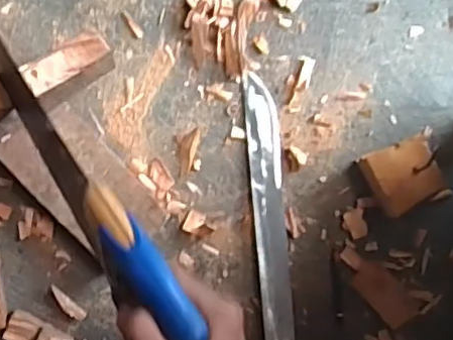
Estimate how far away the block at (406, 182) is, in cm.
60.2
